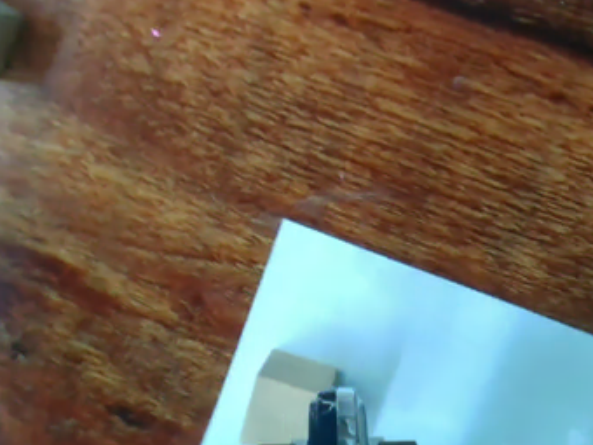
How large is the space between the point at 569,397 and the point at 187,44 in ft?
0.683

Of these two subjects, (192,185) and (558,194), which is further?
(192,185)

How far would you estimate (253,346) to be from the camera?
0.333 m

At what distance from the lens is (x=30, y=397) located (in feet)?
1.165

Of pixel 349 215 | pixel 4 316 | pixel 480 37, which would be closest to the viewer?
pixel 480 37

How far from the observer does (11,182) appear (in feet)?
1.117

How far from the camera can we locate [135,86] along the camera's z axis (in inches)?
12.75

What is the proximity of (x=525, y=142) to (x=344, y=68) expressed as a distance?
7.6cm

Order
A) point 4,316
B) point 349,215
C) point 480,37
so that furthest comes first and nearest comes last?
point 4,316 → point 349,215 → point 480,37

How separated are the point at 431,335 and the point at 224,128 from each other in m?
0.119

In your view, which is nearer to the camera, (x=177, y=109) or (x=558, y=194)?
(x=558, y=194)

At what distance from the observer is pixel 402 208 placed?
31.2 centimetres

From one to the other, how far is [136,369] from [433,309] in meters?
0.130

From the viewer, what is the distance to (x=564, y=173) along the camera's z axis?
29.9 cm

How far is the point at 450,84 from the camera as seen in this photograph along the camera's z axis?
300 millimetres

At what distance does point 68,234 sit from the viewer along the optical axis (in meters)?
0.340

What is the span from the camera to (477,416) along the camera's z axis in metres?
0.320

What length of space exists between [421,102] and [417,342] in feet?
0.319

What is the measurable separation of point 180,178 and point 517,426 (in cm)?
17.1

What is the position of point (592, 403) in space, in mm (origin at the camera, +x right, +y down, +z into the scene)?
(119, 73, 310)

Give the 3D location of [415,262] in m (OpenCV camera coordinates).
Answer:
(0.048, 0.016, 0.314)

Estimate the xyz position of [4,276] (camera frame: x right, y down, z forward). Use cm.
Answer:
(-12.5, 2.3, 34.8)
